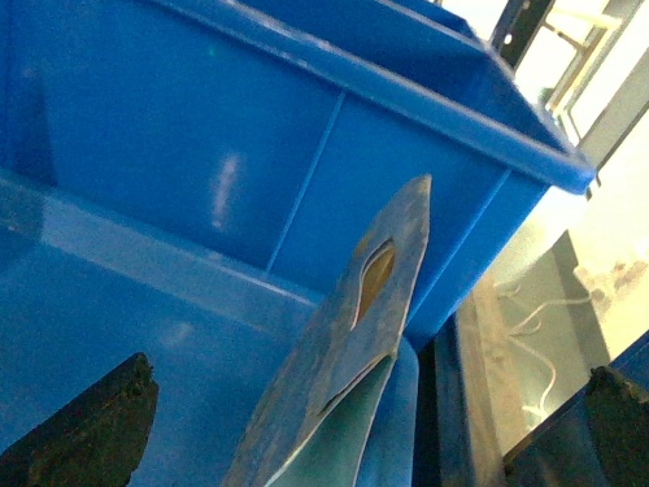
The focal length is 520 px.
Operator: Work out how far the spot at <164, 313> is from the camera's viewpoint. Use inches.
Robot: 12.5
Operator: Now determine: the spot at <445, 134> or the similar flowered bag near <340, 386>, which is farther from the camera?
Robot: spot at <445, 134>
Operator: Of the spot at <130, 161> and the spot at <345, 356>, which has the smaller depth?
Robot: spot at <345, 356>
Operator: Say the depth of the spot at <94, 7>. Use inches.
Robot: 10.6
